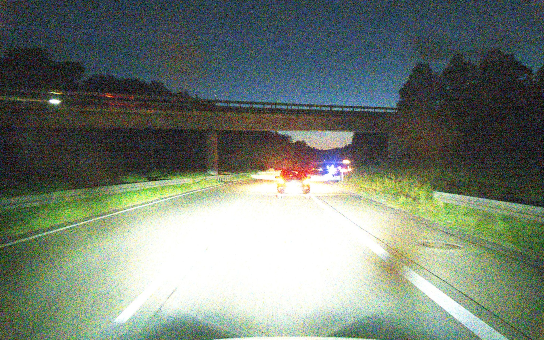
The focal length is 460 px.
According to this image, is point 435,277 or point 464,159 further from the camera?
point 464,159

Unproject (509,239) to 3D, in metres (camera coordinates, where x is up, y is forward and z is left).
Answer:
(-1.48, 9.77, -4.99)

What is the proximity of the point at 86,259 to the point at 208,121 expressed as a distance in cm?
3733

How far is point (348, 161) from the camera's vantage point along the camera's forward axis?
212 feet

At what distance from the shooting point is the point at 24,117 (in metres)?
34.5

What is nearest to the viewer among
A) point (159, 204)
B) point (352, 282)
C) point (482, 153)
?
point (352, 282)

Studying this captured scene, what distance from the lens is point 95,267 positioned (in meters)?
6.91

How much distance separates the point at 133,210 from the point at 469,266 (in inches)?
462

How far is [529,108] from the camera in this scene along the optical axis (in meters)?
29.1

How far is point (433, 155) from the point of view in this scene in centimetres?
3179

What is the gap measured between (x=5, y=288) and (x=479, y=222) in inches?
401

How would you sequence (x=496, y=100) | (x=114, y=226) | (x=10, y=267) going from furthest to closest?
(x=496, y=100), (x=114, y=226), (x=10, y=267)

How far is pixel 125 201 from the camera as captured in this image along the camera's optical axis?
16.9 meters

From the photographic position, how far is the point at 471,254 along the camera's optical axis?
8410mm

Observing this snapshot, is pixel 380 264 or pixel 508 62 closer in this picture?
pixel 380 264

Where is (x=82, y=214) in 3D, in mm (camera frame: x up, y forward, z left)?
(-1284, 13170, 5570)

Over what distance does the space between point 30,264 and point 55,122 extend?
32436mm

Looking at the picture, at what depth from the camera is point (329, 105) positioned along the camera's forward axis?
48823mm

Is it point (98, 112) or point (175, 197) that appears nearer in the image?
point (175, 197)

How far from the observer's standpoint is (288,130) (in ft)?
169

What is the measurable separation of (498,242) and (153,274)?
24.2ft

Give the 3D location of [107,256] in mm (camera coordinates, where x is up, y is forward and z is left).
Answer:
(-1436, 7727, 2847)

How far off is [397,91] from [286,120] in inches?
993
